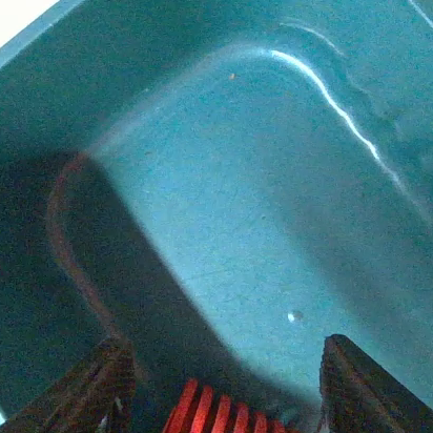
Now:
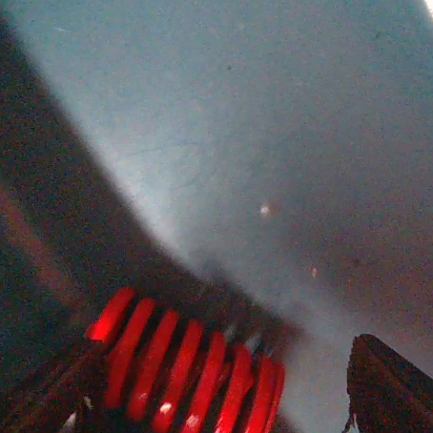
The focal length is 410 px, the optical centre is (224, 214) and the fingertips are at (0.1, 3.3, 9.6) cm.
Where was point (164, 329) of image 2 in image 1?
[222, 409]
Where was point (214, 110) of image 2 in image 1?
[253, 246]
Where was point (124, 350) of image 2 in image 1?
[196, 427]
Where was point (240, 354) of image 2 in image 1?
[277, 427]
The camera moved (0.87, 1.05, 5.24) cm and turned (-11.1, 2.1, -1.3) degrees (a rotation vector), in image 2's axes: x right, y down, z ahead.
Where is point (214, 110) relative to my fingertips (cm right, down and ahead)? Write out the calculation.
Same point in image 1: (253, 246)
Lens distortion: small
With the camera's turn undone = (253, 246) rotated by (11.1, -2.1, 1.3) degrees = (238, 167)
Disparity in y = 167 - 110 = 57 px
Pixels from centre = 167 - 214 = -47 px
Depth = (focal length * move down - pixels from centre * move ahead) / disparity = (410 * 1.05 - (-47) * 5.24) / 57 = (430.5 - (-246.28)) / 57 = 676.78 / 57 = 11.9 cm
Right of the camera = (x - centre x) * depth / focal length = (214 - 224) * 11.9 / 410 = -0.3 cm
Down from the camera = (y - centre y) * depth / focal length = (110 - 214) * 11.9 / 410 = -3.0 cm
From the fingertips = (right, down, depth) - fingertips = (-0.3, -3.0, 11.9) - (0.1, 3.3, 9.6) = (-0.4, -6.3, 2.3) cm
Between the fingers? no
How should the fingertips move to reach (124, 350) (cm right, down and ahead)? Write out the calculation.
Same point in image 1: (196, 427)
Lens distortion: small
With the camera's turn undone = (196, 427) rotated by (11.1, -2.1, 1.3) degrees = (180, 334)
Disparity in x = 180 - 124 = 56 px
Pixels from centre = 180 - 224 = -44 px
Depth = (focal length * move right - pixels from centre * move ahead) / disparity = (410 * 0.87 - (-44) * 5.24) / 56 = (356.7 - (-230.56)) / 56 = 587.26 / 56 = 10.5 cm
Right of the camera = (x - centre x) * depth / focal length = (124 - 224) * 10.5 / 410 = -2.6 cm
Down from the camera = (y - centre y) * depth / focal length = (350 - 214) * 10.5 / 410 = 3.5 cm
From the fingertips = (right, down, depth) - fingertips = (-2.6, 3.5, 10.5) - (0.1, 3.3, 9.6) = (-2.7, 0.2, 0.9) cm
Between the fingers? maybe
